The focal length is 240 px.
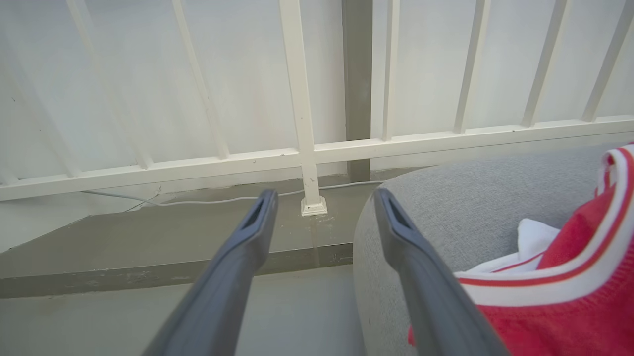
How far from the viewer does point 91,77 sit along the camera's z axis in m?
0.687

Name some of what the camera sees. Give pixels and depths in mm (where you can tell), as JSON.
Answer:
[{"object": "grey seat", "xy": [460, 212], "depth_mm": 232}, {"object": "white railing", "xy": [302, 148], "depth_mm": 596}, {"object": "thin cable", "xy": [198, 202]}]

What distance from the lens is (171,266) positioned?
1.872ft

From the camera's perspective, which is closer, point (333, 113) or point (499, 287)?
point (499, 287)

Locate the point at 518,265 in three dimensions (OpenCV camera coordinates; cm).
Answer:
(12.7, 5.7, 14.8)

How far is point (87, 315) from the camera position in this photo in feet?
1.771

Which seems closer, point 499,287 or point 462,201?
point 499,287

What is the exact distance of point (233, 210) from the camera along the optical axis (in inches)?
28.92

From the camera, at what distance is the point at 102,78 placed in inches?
19.07

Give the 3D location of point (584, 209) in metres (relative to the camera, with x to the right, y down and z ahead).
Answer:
(0.157, 0.020, 0.134)

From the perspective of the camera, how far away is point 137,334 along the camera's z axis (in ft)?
1.623

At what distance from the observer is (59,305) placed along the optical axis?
56.6 cm

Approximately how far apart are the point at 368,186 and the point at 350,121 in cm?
21.8

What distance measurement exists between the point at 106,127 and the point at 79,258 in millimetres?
416

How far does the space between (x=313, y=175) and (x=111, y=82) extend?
0.492 metres

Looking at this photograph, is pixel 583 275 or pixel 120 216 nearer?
pixel 583 275

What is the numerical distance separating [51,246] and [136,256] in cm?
31.9

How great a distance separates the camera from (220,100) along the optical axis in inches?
30.30
